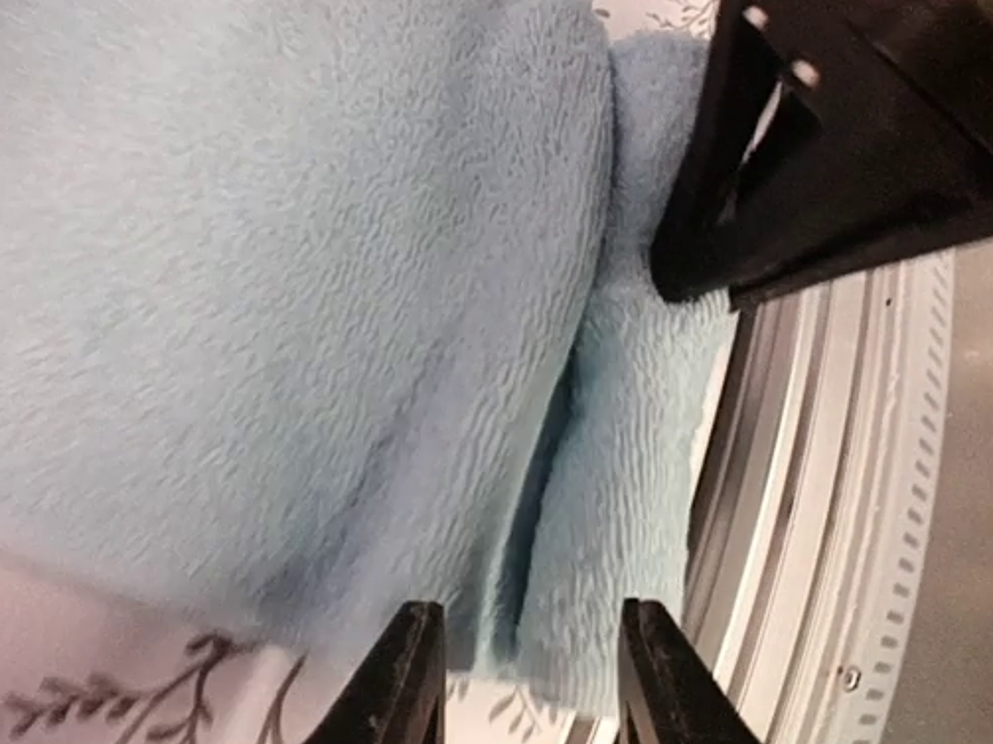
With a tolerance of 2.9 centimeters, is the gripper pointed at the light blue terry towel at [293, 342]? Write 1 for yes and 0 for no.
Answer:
0
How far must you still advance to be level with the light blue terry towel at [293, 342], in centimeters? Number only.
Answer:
4.4
